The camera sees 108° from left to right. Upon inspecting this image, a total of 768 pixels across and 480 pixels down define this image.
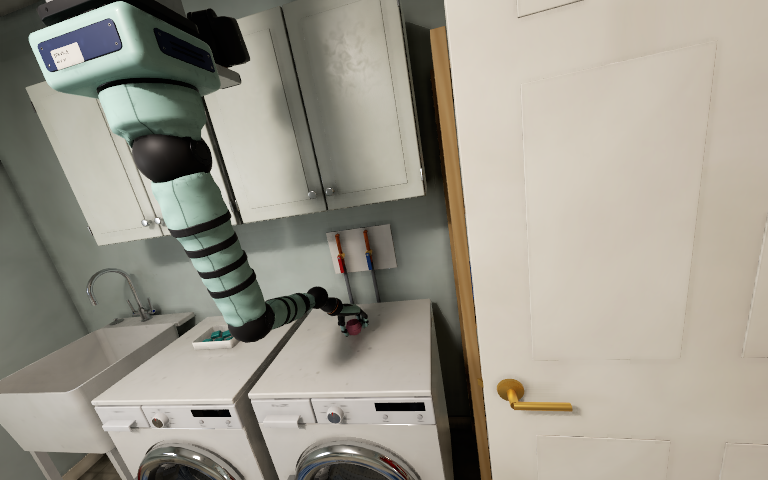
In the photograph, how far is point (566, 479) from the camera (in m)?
0.718

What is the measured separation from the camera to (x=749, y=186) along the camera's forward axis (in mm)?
474

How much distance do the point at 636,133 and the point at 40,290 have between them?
2752 millimetres

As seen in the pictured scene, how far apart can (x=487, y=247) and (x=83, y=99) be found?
58.31 inches

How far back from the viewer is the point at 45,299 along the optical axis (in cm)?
165.8

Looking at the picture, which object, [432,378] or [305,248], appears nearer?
[432,378]

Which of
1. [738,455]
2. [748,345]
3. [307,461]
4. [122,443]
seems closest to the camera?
[748,345]

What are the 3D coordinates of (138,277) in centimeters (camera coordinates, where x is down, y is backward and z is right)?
(21.9, -163.8, -143.7)

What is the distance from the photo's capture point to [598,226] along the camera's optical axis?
533mm

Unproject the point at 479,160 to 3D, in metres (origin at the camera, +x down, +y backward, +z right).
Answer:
(-0.154, -0.542, 0.185)

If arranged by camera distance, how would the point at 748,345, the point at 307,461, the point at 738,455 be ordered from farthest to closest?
the point at 307,461, the point at 738,455, the point at 748,345

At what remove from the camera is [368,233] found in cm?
132.7

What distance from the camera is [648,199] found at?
505 mm

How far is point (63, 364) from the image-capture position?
57.86 inches

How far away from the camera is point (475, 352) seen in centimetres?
97.9

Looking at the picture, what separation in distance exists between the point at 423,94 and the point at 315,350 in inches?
43.39

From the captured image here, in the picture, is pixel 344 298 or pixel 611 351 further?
pixel 344 298

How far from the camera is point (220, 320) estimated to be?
148.5 cm

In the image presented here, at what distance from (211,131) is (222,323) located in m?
0.957

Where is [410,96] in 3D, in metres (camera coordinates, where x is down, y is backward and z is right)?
(-0.439, -0.856, 0.081)

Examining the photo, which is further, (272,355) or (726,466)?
(272,355)

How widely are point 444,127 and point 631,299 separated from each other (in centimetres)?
59.1

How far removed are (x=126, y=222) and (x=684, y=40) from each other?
1.698m
